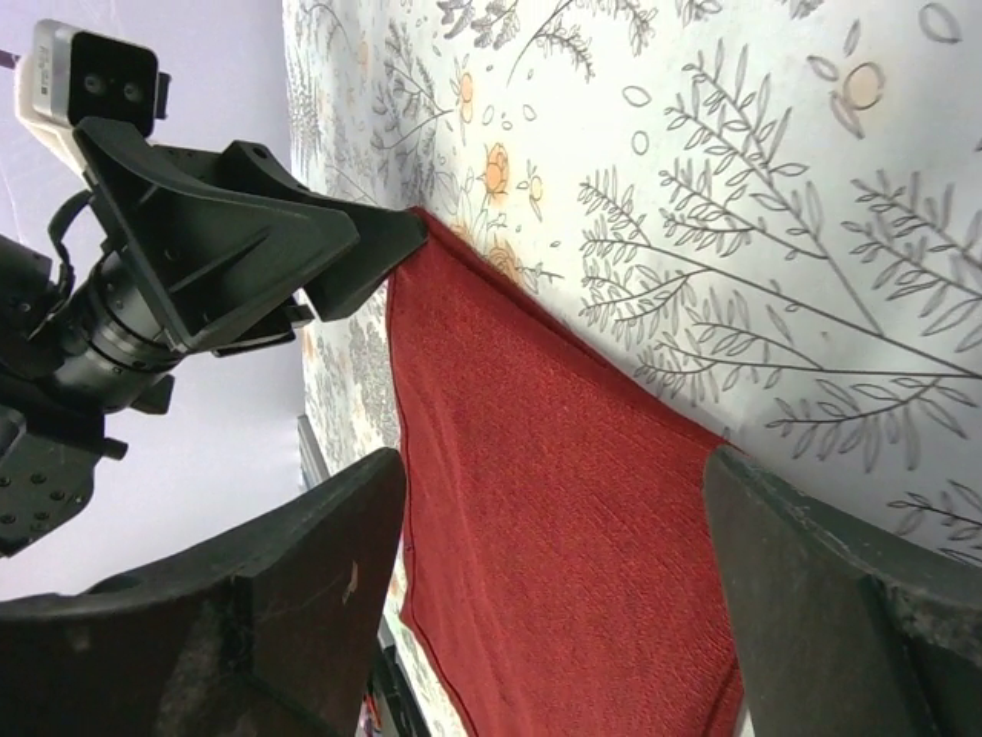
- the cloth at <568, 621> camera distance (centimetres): 22.9
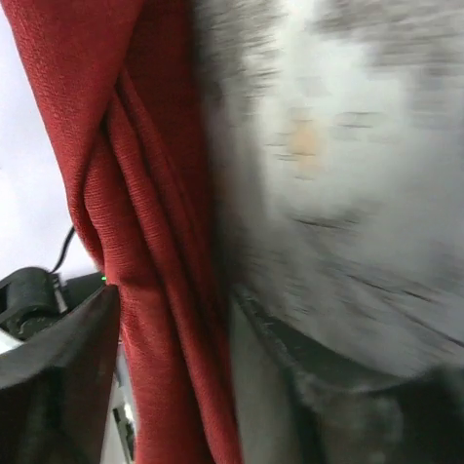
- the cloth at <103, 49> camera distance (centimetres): 12.9
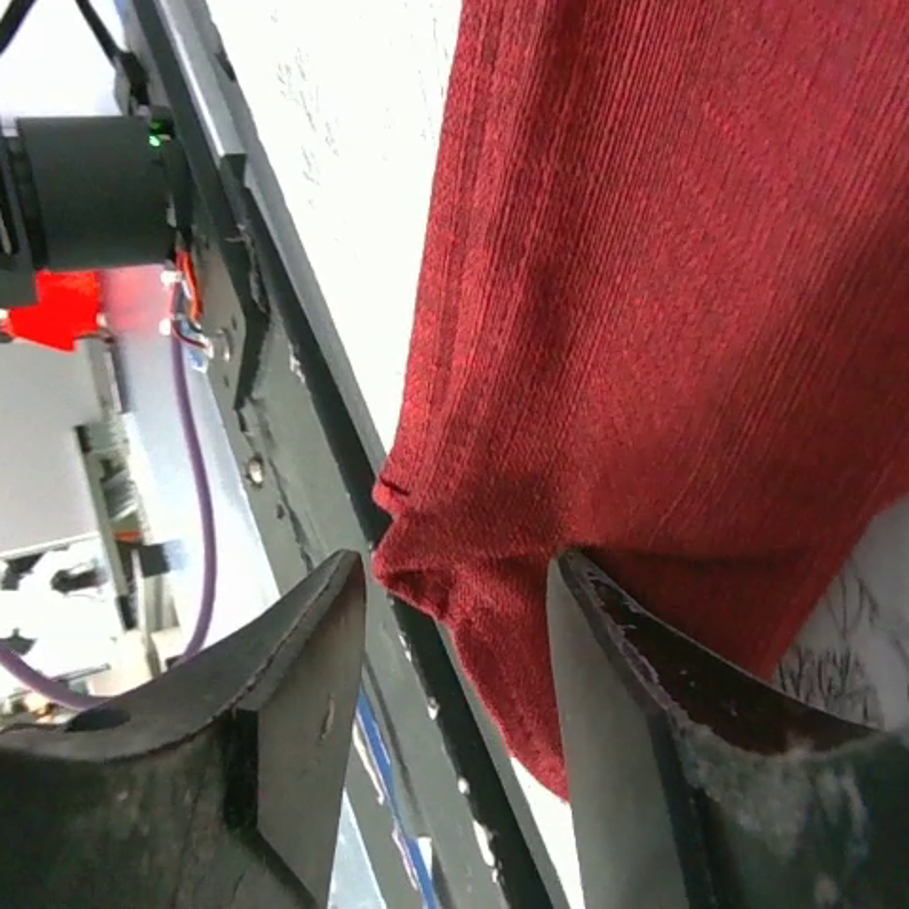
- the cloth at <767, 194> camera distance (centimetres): 9.5
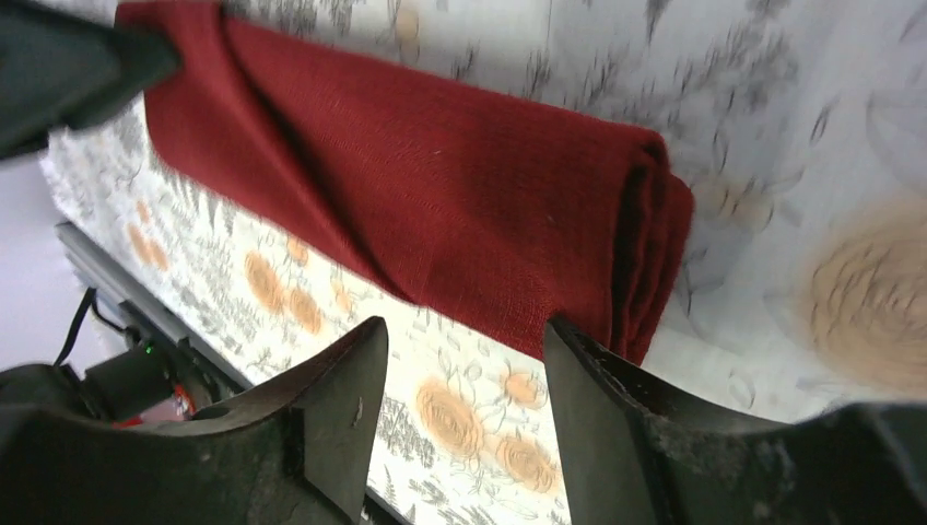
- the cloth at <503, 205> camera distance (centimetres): 13.3
